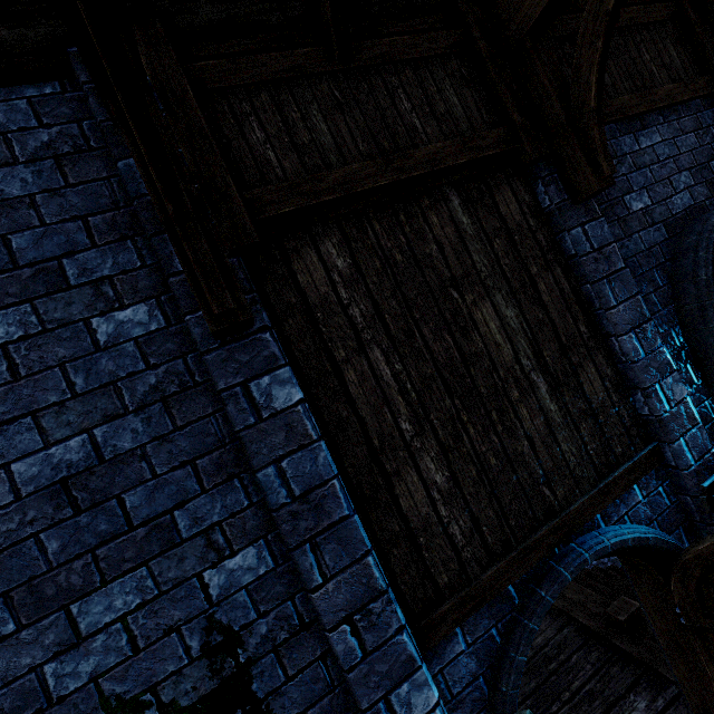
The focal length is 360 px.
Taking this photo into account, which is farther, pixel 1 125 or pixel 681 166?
pixel 681 166

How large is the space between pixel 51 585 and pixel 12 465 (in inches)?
24.1

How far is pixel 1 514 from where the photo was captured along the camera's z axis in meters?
1.72

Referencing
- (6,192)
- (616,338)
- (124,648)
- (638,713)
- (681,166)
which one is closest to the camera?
(124,648)

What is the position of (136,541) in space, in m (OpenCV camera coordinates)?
(-1.14, 0.96, 1.85)

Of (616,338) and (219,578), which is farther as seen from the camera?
(616,338)

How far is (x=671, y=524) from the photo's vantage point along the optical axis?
300cm

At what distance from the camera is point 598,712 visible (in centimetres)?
414

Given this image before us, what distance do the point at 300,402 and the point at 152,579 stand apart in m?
1.18

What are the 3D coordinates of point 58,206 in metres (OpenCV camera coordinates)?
(-1.66, -0.83, 1.98)

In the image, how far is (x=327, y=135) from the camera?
2482mm

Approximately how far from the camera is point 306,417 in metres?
2.12

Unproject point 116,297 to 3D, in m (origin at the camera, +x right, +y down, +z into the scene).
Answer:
(-1.35, -0.33, 2.00)

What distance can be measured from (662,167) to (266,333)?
418 cm

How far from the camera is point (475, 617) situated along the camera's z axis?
241cm

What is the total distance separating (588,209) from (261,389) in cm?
308

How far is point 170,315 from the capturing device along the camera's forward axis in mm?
2061

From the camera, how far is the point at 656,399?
2.94m

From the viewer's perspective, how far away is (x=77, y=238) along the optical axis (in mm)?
1987

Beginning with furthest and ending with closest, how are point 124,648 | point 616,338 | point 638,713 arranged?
point 638,713, point 616,338, point 124,648

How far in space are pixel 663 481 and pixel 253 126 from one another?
424cm

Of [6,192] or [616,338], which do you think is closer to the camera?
[6,192]

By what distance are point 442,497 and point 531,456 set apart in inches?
31.4
